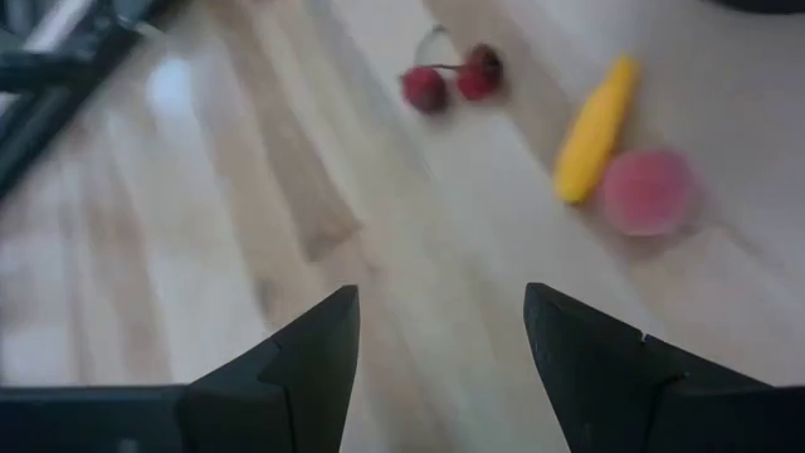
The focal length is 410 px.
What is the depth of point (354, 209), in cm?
22.1
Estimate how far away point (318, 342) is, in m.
0.07
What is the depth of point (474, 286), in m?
0.18
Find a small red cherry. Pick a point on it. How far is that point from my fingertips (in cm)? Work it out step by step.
Where the fingertips would meet: pixel (443, 297), depth ~ 10.9 cm
Small red cherry: pixel (479, 81), depth ~ 18.7 cm
Forward = object depth - fingertip depth = 18.7 - 10.9 = 7.8 cm
Right of the fingertips ~ 2.4 cm
Down from the fingertips ~ -8.6 cm
Total distance = sqrt(forward**2 + right**2 + down**2) = sqrt(7.8**2 + 2.4**2 + (-8.6)**2) = 11.9 cm
